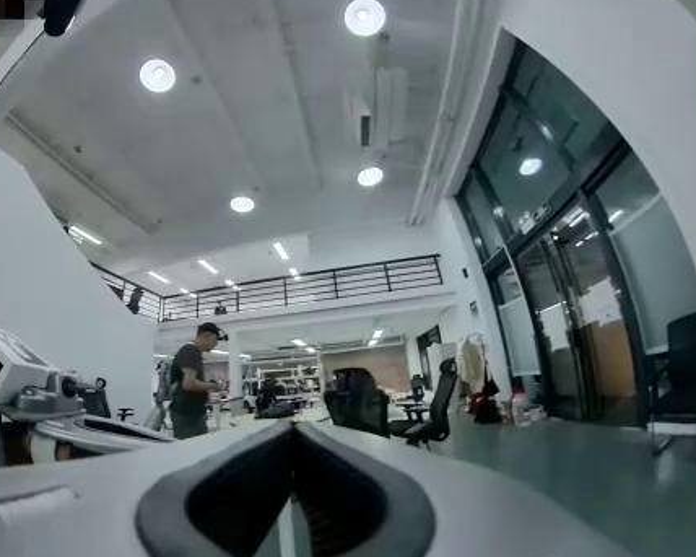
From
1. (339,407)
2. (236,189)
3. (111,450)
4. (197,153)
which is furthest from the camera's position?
(236,189)

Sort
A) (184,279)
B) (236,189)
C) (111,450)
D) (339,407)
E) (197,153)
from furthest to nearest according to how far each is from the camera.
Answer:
(184,279), (236,189), (197,153), (339,407), (111,450)

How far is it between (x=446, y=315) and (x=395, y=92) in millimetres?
5044

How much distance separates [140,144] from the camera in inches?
156.05

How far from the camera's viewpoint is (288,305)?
19.394 ft

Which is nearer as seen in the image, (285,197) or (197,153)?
(197,153)

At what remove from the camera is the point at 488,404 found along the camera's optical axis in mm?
3703

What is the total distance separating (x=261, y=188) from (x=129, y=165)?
11.432ft

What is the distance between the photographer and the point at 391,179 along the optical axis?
613.4 centimetres

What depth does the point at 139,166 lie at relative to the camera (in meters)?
4.426

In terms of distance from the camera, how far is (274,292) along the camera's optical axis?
6113 mm

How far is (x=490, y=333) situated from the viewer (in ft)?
14.376

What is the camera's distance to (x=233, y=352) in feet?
17.590

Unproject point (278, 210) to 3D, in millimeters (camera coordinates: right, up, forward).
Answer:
(-1906, 1951, 6689)

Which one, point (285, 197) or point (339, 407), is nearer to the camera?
point (339, 407)

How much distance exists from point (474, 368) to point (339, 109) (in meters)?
5.876

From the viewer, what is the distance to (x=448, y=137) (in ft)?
14.109

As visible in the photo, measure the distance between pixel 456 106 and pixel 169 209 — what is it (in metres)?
7.369

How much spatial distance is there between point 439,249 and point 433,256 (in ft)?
0.752

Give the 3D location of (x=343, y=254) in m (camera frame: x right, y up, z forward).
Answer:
(-0.100, 0.633, 6.619)

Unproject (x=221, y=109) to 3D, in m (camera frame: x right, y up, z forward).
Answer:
(-2.320, 3.438, 3.981)

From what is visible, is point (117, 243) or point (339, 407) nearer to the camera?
point (339, 407)

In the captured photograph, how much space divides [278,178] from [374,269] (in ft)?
11.282
